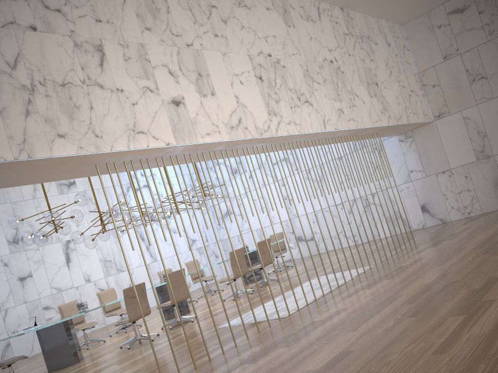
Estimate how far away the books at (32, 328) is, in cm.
845.8
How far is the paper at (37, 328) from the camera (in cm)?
839.2
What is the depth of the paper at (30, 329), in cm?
853.9
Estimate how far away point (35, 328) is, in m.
8.39
